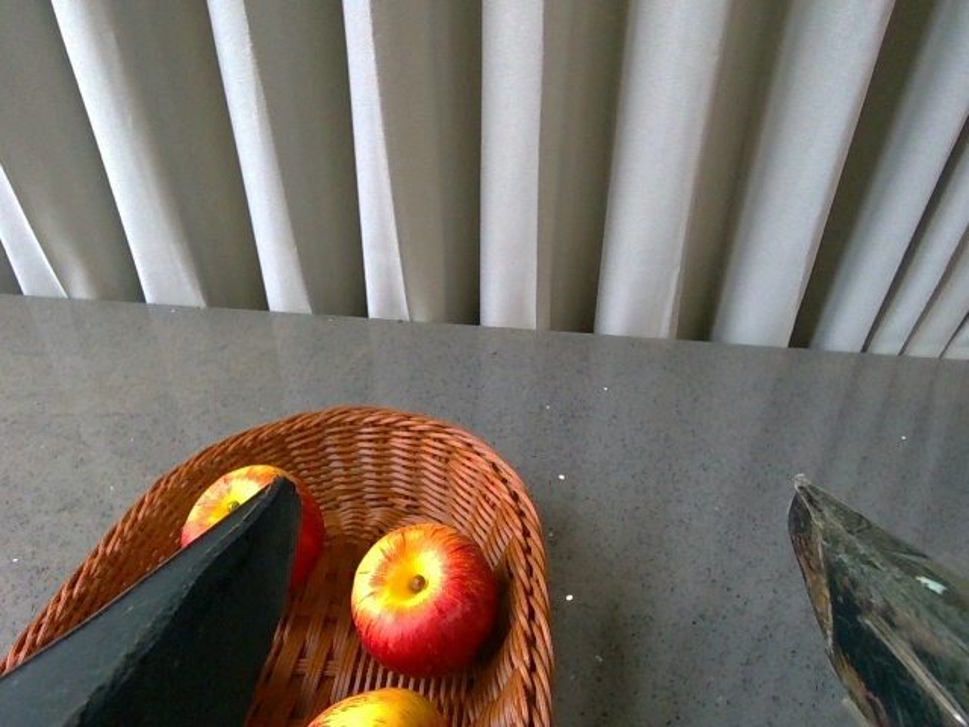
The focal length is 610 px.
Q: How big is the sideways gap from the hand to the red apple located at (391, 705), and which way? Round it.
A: left 4 cm
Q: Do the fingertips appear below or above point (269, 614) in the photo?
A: above
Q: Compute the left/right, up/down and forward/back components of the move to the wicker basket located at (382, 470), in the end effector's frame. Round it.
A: left 8 cm / down 19 cm / forward 25 cm
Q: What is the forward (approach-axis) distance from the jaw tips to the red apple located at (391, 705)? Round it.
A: around 6 cm
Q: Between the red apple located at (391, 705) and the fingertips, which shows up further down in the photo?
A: the red apple located at (391, 705)
